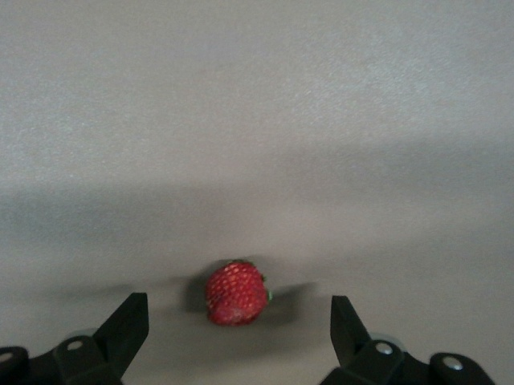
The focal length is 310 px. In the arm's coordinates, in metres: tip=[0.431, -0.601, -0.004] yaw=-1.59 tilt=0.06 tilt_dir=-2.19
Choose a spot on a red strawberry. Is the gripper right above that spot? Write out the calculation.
Red strawberry: at (238, 296)
Spot straight below the gripper: (240, 310)
Gap right in the picture ≈ 0.000 m
Gap up in the picture ≈ 0.021 m
Picture right, in the arm's axes = (cos(yaw), sin(yaw)) = (cos(-1.59), sin(-1.59)) = (-0.019, -1.000)
Picture up, in the arm's axes = (-sin(yaw), cos(yaw)) = (1.000, -0.019)
Move = gap right · picture right + gap up · picture up = 0.000 · (-0.019, -1.000) + 0.021 · (1.000, -0.019) = (0.021, 0.000) m
Goal = tip + move = (0.431, -0.601) + (0.021, 0.000) = (0.452, -0.601) m
Length of the move = √(0.021² + 0.000²) = 0.021 m
Lined up (within 0.02 m)? 0.021 ≥ 0.02, so no
